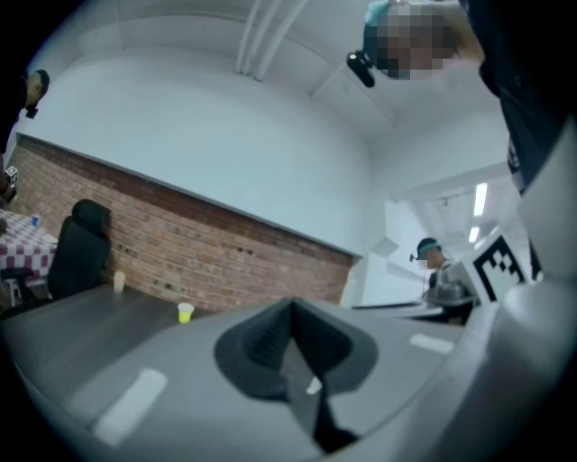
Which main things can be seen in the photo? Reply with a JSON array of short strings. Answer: ["black office chair", "grey table", "yellow and white cup", "brick wall", "checkered tablecloth", "black-and-white square marker", "people", "ceiling lights", "dark gripper fingers"]
Work out which of the point at (361, 148) and the yellow cup seen at (186, 313) is closer to the camera. Answer: The yellow cup seen at (186, 313).
What's the spatial distance between the point at (375, 274) and the point at (263, 213) (mm)? Write numbers in words. Answer: One thousand two hundred forty-six millimetres.
the depth at the point at (324, 135) (mm)? Write numbers in words. Answer: One thousand one hundred eighty-one millimetres.
between the point at (360, 130) and the point at (263, 213) which is further from camera Answer: The point at (360, 130).
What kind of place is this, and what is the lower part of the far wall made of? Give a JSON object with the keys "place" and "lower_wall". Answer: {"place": "indoor room", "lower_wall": "brick"}
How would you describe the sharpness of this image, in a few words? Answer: Soft and somewhat blurry
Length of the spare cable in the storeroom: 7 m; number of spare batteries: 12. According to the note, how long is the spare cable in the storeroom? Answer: The spare cable is 7 m long.
